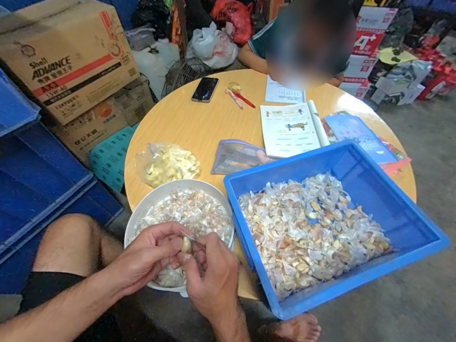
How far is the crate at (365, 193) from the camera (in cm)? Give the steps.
Opposite edges: (270, 309), (443, 232)
Actual size across the view: about 41.3 cm
Size in pixels = sqrt((443 - 270)^2 + (309 - 232)^2) = 189 px
Focal length: about 190 px
Depth = focal length * actual size / size in pixels = 190 * 41.3 / 189 = 41.5 cm
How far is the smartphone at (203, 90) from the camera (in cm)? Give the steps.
Opposite edges: (209, 77), (199, 102)
Actual size across the view: about 11.5 cm
Size in pixels = sqrt((209 - 199)^2 + (102 - 77)^2) = 27 px
Depth = focal length * actual size / size in pixels = 190 * 11.5 / 27 = 80.9 cm
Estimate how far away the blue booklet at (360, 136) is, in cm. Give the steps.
Opposite edges: (332, 114), (383, 163)
Actual size across the view: about 22.6 cm
Size in pixels = sqrt((383 - 332)^2 + (163 - 114)^2) = 71 px
Depth = focal length * actual size / size in pixels = 190 * 22.6 / 71 = 60.5 cm
